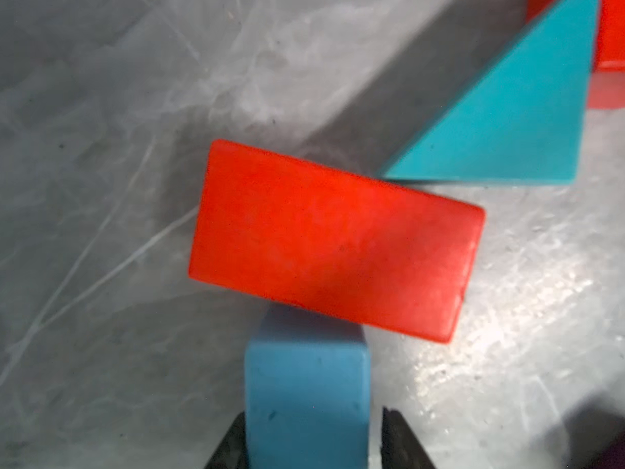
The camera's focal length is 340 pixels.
What horizontal-and-vertical displacement aligns the gripper with the light blue block at 308,359?
(1) 0 cm left, 3 cm up
(2) 0 cm left, 3 cm down
-> 1
I want to know how far the light blue block at 308,359 is from the camera.
(1) 49 cm
(2) 14 cm
(3) 26 cm
(4) 8 cm
-> 4
